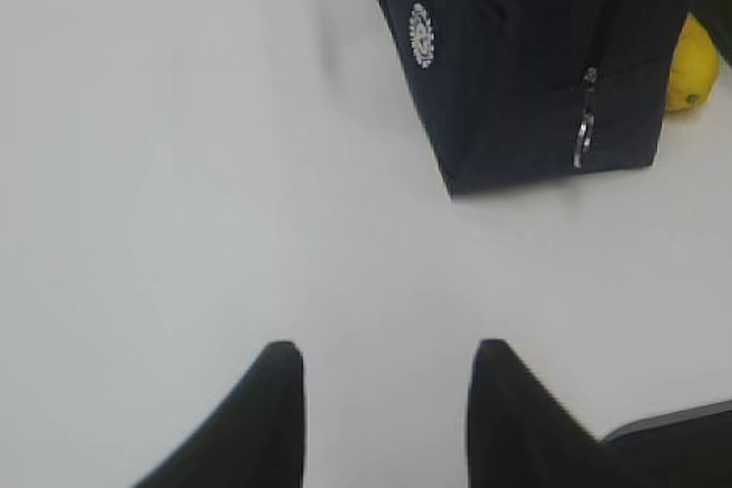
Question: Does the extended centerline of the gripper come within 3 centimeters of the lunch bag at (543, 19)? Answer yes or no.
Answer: No.

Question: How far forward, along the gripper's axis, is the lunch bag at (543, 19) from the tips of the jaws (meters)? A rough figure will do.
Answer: 0.25 meters.

